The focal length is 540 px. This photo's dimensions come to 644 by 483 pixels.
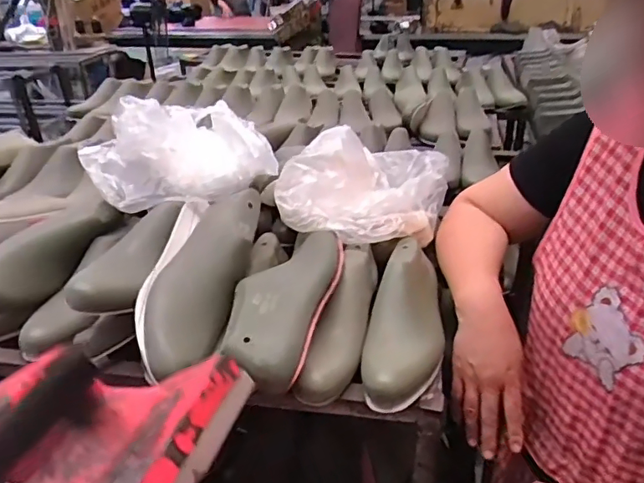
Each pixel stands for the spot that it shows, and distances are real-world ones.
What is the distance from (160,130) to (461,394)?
1.742ft

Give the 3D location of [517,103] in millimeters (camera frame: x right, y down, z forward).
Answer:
(602, -426, 1655)

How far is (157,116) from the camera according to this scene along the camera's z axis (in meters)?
0.73

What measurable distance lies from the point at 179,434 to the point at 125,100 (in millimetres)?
543

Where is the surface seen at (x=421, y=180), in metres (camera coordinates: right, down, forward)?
(0.161, -0.100, 0.872)

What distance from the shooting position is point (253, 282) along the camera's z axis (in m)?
0.63

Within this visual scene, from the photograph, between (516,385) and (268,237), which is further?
(268,237)

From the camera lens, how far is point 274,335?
23.05 inches

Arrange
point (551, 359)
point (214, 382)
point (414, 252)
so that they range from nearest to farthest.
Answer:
point (214, 382) < point (551, 359) < point (414, 252)

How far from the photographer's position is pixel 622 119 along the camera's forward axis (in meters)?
0.67

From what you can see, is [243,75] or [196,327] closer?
[196,327]

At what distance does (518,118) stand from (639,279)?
49.29 inches

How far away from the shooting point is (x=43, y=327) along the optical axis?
26.75 inches

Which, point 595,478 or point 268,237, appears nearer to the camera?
point 595,478

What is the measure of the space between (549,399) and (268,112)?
3.373 feet

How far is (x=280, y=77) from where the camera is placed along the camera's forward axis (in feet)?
6.11

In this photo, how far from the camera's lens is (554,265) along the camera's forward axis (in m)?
0.67

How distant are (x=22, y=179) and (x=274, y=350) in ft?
2.57

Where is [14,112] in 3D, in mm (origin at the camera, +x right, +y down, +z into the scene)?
(-1312, -552, 2294)

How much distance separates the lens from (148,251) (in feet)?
2.25

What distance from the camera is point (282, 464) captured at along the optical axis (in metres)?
0.80

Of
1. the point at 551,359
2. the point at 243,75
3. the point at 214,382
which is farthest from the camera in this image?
the point at 243,75

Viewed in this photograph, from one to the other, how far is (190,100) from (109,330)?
3.388 ft
